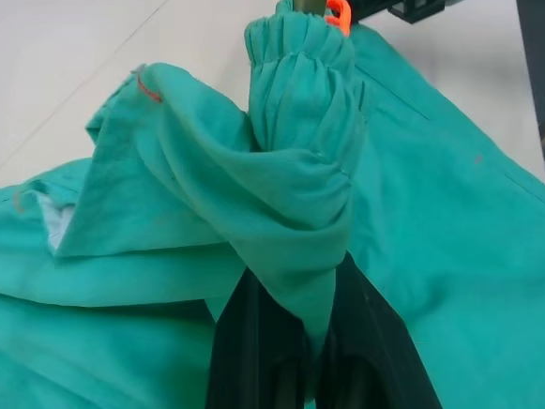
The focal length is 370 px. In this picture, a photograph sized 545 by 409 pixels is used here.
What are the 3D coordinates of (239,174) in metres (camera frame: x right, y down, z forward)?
(-0.005, -0.005, 0.061)

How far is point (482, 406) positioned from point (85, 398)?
0.16 metres

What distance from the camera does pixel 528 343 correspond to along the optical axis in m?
0.16

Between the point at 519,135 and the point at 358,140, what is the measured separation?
28.0 cm

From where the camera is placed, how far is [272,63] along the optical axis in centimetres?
7.4

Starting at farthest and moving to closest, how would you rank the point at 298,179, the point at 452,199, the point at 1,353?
the point at 452,199 > the point at 1,353 > the point at 298,179

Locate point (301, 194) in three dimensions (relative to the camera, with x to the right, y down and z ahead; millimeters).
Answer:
(5, -2, 60)

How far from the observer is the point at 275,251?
0.06 meters

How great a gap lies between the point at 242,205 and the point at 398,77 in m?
0.24

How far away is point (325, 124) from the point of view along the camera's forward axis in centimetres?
6.8

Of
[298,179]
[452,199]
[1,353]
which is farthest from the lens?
[452,199]

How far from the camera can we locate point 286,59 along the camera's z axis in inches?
2.81

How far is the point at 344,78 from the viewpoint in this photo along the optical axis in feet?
0.24

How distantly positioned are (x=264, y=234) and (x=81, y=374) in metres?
0.13

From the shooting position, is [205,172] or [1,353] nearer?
[205,172]

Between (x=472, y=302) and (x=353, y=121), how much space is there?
14.1 centimetres

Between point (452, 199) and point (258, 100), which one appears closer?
point (258, 100)

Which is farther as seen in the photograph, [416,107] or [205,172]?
[416,107]

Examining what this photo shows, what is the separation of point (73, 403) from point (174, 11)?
1.210 feet

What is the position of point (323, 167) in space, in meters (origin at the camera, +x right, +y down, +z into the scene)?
(0.008, -0.006, 0.062)

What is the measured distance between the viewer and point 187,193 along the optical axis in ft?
0.23

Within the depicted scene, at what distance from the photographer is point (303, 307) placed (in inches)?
2.42

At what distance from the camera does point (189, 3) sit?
394 millimetres
